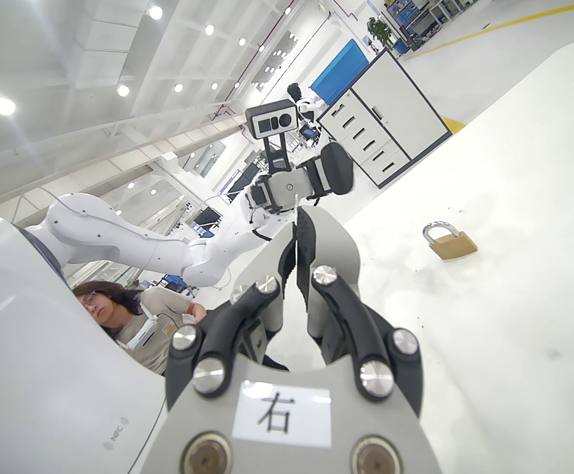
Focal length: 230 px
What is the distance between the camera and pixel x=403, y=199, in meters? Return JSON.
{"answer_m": 0.481}

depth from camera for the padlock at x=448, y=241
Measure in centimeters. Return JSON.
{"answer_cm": 28.4}

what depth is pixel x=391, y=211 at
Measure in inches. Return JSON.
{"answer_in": 19.2}

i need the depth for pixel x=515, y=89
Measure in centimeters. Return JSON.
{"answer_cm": 38.3}

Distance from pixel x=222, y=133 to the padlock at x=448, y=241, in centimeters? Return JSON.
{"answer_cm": 634.2}

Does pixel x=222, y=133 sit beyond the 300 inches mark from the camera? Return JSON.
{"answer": false}

